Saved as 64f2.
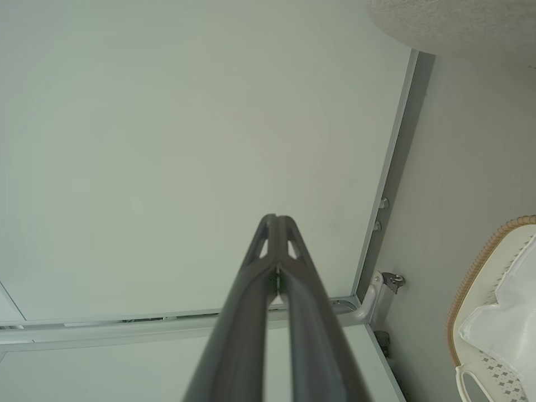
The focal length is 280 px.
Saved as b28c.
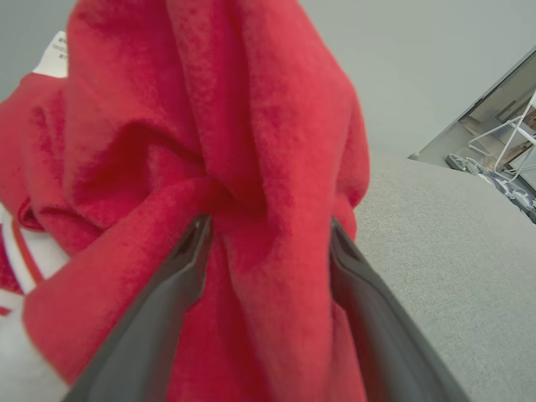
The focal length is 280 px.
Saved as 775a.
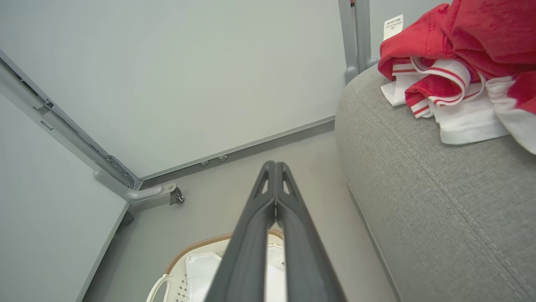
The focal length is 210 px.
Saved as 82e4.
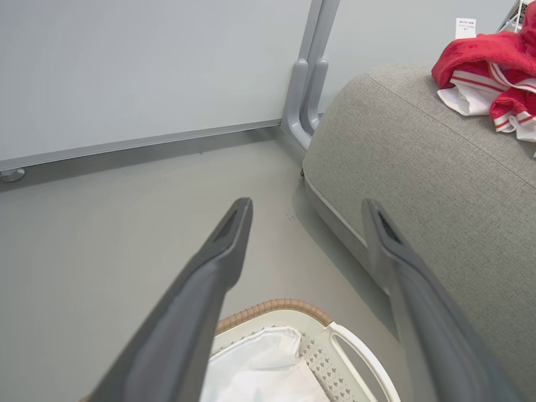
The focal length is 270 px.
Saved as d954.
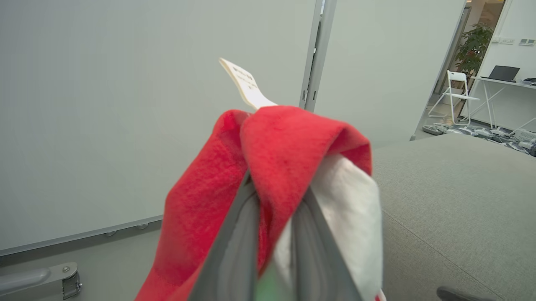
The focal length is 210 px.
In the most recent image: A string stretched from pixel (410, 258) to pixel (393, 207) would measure 0.109 metres.
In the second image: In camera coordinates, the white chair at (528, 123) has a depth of 2.707 metres.
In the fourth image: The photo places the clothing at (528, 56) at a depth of 0.278 metres.
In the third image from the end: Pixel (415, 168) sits 0.233 metres from the camera.
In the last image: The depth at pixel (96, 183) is 0.589 metres.
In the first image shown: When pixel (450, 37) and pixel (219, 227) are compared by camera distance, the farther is pixel (219, 227).
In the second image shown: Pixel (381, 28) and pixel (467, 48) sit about 0.283 metres from each other.
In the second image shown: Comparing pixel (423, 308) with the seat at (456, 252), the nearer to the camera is pixel (423, 308).
